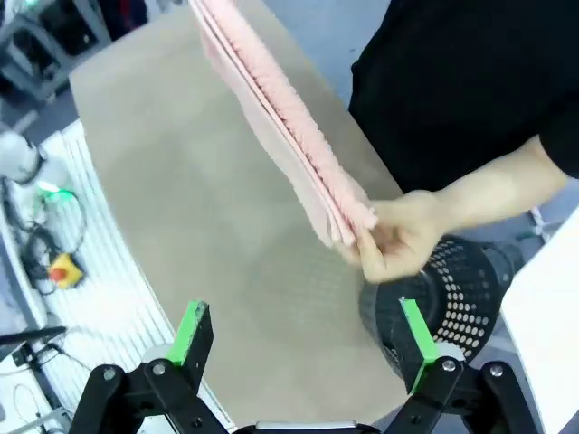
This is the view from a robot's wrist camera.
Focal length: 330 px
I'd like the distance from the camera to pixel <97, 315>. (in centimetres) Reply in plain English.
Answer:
In camera coordinates, pixel <97, 315> has a depth of 78.4 cm.
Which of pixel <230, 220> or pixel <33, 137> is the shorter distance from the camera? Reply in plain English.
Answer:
Checking pixel <230, 220> against pixel <33, 137>, the one with less depth is pixel <230, 220>.
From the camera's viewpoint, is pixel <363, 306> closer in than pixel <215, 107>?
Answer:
yes
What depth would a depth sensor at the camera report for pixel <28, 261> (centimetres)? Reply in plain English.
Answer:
The camera is separated from pixel <28, 261> by 76.8 cm.
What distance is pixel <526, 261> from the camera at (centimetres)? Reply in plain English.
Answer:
Measured from the camera, pixel <526, 261> is 163.3 cm away.
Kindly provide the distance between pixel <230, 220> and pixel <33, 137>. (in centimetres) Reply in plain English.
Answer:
Pixel <230, 220> and pixel <33, 137> are 202.4 cm apart.
